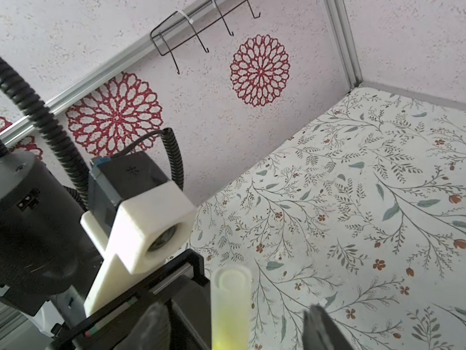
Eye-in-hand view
> How far apart are the fingertips and the yellow pen at (231, 278)? [millimetres]
Roughly 18 mm
